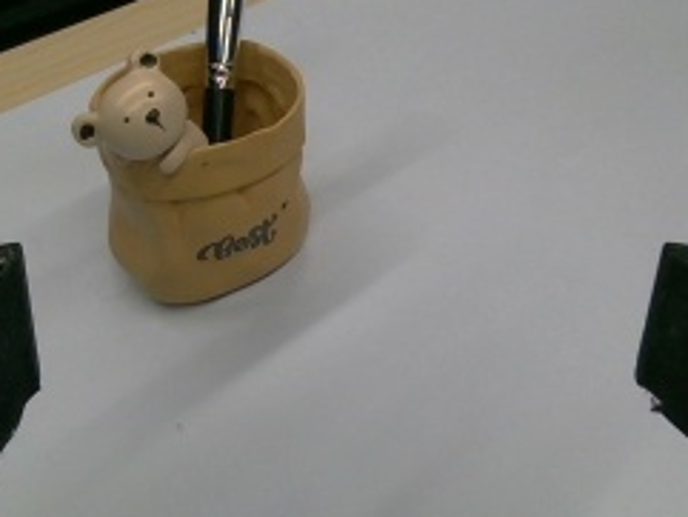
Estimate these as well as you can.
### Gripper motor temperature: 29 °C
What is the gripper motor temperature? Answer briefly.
29 °C

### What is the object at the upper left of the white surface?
It is a tan sack-shaped holder with a little bear on its rim.

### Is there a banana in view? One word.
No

### Need depth of the pot located at (209,207) from the camera.
22 cm

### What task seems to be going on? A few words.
Putting in or removing a holder's contents

